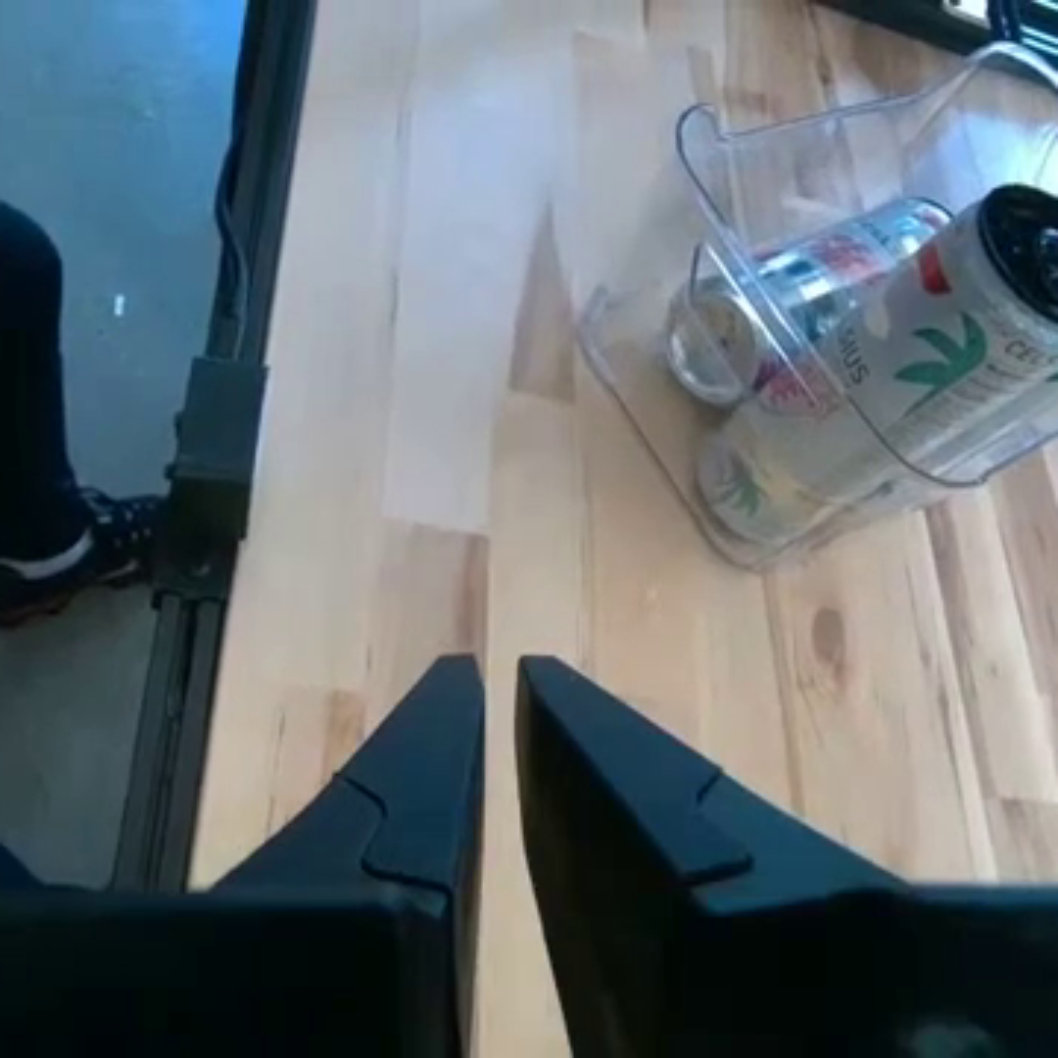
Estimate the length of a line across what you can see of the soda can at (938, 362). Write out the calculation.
Physical size ≈ 5.6 cm
Edges: (877, 286), (985, 421)
Apparent size = √((985 − 877)² + (421 − 286)²) = 173 px
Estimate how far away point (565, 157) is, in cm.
47.7
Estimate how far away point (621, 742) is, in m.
0.08
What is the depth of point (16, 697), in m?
1.09
